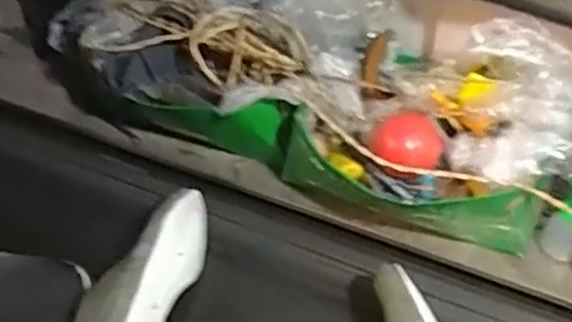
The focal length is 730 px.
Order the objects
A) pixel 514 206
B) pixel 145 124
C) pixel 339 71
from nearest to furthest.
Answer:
pixel 514 206, pixel 339 71, pixel 145 124

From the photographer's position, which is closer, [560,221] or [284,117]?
[560,221]

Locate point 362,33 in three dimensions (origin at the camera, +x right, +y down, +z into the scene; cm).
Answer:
(10.7, -17.7, 101.3)

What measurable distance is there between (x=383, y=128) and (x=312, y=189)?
0.139 m

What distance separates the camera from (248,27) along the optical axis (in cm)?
103.2

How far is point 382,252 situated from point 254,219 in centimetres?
17.2

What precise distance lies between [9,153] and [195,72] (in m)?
0.341

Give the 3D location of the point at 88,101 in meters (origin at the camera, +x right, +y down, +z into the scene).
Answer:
(-0.305, -0.092, 1.183)

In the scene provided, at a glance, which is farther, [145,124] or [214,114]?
[145,124]

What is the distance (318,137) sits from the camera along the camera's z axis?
96.4 centimetres

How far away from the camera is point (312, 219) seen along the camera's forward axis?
93.3 cm

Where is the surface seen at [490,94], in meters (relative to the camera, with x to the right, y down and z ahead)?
(0.232, -0.076, 0.814)

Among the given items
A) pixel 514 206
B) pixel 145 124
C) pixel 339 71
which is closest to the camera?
pixel 514 206

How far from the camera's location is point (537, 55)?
786 mm

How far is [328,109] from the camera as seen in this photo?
37.46 inches

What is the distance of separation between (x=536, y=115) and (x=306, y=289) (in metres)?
0.325

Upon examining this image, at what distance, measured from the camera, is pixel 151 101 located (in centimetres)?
99.0

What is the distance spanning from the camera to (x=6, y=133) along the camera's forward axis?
1179 mm

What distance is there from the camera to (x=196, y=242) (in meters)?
0.846

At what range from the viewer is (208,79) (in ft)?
3.277

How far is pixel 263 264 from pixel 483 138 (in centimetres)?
29.6

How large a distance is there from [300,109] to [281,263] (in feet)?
0.607

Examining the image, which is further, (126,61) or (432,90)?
(126,61)
